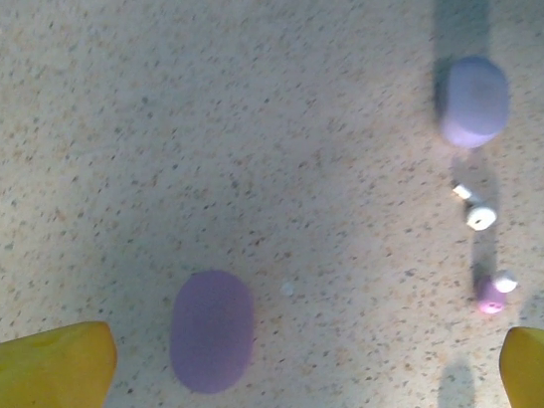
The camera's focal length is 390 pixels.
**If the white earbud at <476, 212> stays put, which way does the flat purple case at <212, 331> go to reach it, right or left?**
Right

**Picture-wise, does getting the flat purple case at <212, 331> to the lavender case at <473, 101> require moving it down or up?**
Up

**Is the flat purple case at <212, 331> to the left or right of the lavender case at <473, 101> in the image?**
Left

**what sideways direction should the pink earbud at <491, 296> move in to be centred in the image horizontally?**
Left

